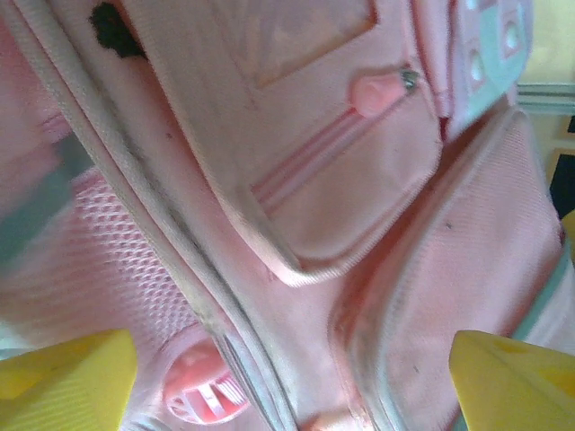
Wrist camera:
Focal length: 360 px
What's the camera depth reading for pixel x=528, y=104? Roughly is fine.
Approximately 697 mm.
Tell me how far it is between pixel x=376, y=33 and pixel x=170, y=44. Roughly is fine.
Approximately 84 mm.
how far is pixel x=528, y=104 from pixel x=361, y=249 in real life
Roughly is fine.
Approximately 771 mm.
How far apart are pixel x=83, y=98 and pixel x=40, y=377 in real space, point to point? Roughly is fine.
Approximately 57 mm.
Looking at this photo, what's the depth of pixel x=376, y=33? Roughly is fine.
Approximately 131 mm.
